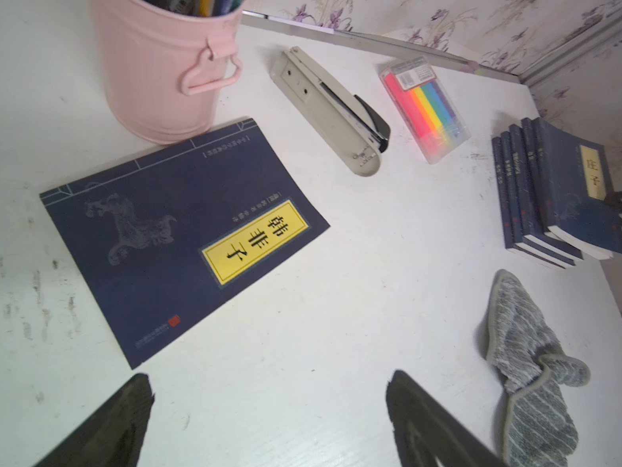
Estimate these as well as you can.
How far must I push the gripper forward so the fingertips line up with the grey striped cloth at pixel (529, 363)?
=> Around 14.7 centimetres.
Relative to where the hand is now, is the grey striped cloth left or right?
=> Right.
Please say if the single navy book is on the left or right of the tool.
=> Left.
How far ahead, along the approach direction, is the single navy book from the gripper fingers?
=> Around 12.7 centimetres.
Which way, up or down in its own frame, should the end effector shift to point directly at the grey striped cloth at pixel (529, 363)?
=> Down.
